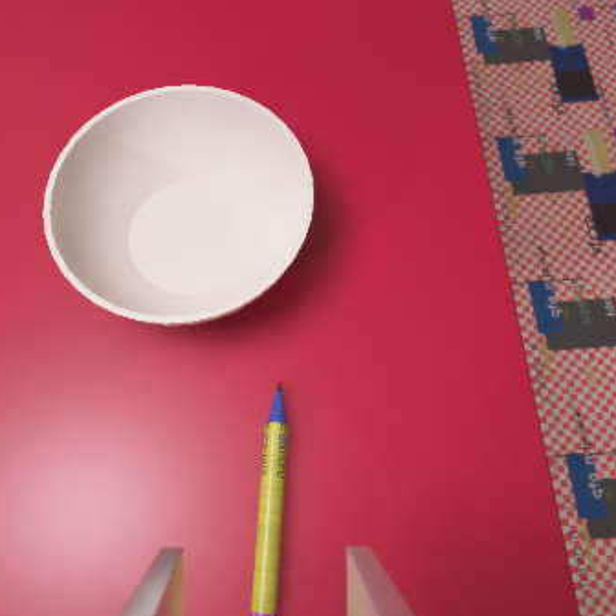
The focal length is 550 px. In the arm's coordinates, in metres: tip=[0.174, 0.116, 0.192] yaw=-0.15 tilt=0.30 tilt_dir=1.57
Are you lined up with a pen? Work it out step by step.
Pen: pixel (268, 556)
Spot straight below the gripper: (278, 559)
Offset right in the picture ~ -0.004 m
Offset up in the picture ~ 0.001 m
Picture right, in the arm's axes = (cos(yaw), sin(yaw)) = (cos(-0.15), sin(-0.15)) = (0.989, -0.149)
Picture up, in the arm's axes = (-sin(yaw), cos(yaw)) = (0.149, 0.989)
Move = offset right * picture right + offset up * picture up = -0.004 * (0.989, -0.149) + 0.001 * (0.149, 0.989) = (-0.004, 0.002) m
Target = tip + move = (0.174, 0.116) + (-0.004, 0.002) = (0.170, 0.118) m
Length of the move = sqrt((-0.004)**2 + 0.002**2) = 0.004 m
Lined up (within 0.02 m)? 0.004 < 0.02, so yes
